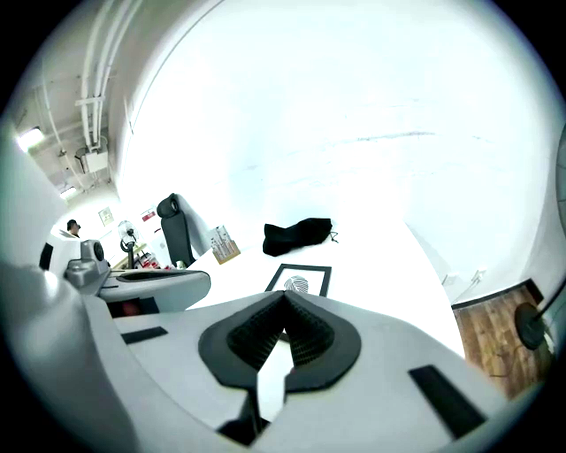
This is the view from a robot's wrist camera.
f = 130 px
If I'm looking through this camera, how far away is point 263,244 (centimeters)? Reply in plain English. It's roughly 54.5 cm from the lens.
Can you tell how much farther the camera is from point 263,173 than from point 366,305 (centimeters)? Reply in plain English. About 35.2 cm further away.
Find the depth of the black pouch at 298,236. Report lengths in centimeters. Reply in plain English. It's roughly 47.7 cm from the lens.
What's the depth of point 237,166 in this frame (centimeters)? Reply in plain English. It's roughly 61.1 cm from the lens.
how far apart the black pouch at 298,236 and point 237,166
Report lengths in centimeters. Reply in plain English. It's about 45.4 cm.
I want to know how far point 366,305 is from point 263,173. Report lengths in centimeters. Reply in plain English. I get 59.3 cm.
